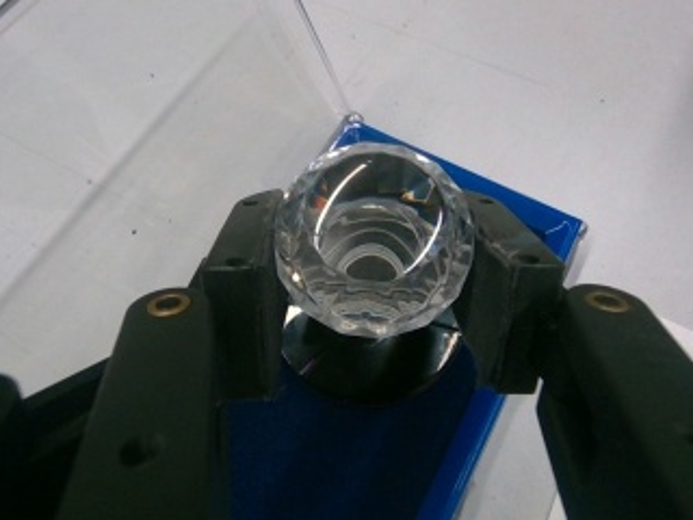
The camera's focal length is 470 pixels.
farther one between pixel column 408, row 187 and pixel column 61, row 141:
pixel column 61, row 141
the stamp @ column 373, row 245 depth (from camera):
8.1 centimeters
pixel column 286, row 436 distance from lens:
12.5 centimeters
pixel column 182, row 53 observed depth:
19.9 centimeters
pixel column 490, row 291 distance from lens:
8.1 centimeters
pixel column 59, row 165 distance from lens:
17.9 centimeters
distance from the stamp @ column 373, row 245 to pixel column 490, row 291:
2.1 centimeters
